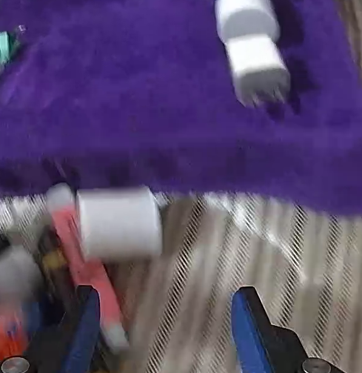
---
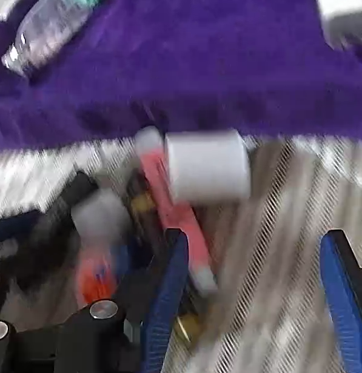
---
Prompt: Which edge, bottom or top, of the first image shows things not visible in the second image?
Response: Top.

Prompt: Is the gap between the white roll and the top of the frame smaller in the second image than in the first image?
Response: Yes.

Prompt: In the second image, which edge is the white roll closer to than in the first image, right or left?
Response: Right.

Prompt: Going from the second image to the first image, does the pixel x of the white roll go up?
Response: No.

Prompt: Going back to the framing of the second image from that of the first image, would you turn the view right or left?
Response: Left.

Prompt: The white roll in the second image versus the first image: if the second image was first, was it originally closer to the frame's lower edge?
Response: No.

